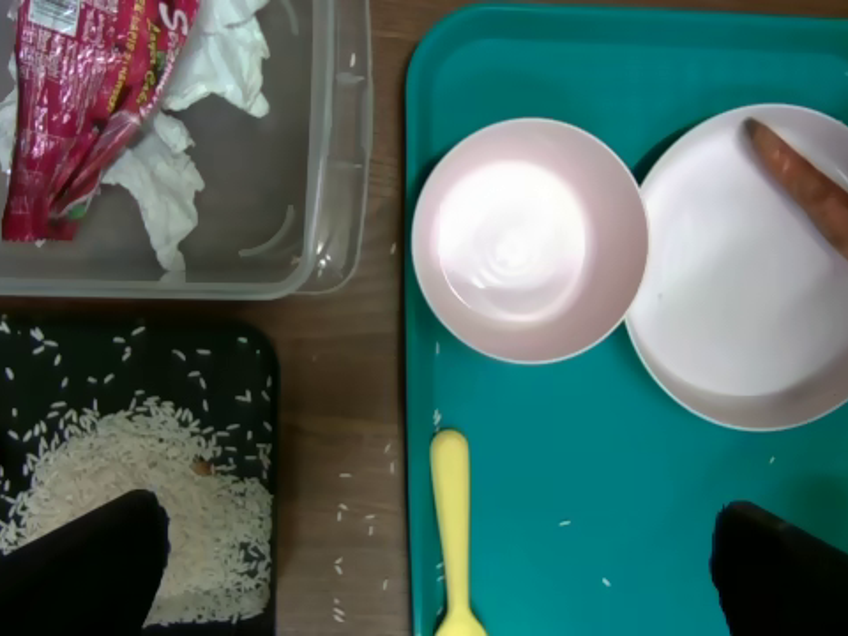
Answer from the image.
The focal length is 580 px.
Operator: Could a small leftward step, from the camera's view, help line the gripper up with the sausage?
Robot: no
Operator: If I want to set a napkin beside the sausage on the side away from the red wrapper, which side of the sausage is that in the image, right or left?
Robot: right
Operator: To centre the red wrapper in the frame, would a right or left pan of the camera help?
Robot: left
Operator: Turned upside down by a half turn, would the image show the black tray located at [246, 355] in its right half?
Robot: yes
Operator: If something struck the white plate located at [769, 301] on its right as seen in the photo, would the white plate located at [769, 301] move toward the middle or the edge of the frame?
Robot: the middle
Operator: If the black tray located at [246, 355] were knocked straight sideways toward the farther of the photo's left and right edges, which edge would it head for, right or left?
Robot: right
